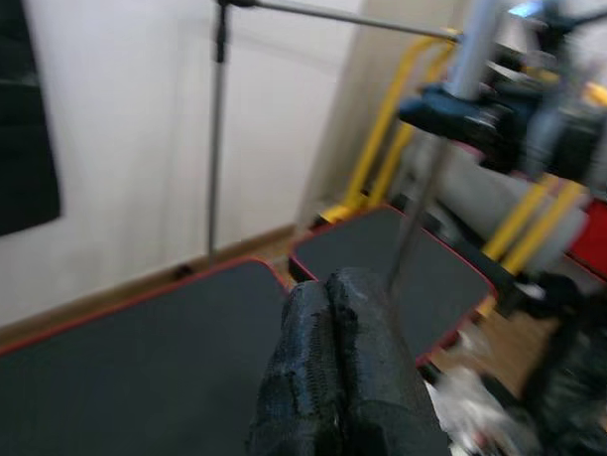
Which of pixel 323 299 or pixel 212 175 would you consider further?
pixel 212 175

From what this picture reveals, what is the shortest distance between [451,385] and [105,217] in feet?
3.000

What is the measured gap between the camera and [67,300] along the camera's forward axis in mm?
914

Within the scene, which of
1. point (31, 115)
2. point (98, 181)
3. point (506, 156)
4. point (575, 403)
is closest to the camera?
point (506, 156)

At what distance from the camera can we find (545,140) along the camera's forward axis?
253 millimetres

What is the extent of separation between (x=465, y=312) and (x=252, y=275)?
0.347m

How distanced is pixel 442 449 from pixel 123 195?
0.885 m

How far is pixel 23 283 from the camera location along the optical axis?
0.818 m

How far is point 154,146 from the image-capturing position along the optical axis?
0.825 m

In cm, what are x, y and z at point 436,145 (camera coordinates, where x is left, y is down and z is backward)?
(-10.7, -6.6, -31.8)

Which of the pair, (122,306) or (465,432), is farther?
(465,432)

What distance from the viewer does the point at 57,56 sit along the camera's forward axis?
1.979 ft

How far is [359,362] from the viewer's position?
0.066 metres

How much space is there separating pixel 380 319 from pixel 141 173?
85.6 centimetres

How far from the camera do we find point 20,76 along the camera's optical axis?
1.818 feet

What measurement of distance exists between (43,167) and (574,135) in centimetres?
71.8

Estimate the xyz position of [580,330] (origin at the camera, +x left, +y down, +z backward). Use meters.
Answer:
(-0.699, 0.258, -0.999)

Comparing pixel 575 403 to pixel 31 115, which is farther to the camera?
pixel 575 403

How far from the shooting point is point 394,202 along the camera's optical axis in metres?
0.848

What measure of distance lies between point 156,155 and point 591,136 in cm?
77.5

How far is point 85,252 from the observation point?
869 mm

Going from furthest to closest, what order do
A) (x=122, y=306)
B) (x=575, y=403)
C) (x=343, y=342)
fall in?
(x=575, y=403) → (x=122, y=306) → (x=343, y=342)

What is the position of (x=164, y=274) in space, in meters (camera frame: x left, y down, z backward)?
(0.364, 0.123, -1.059)
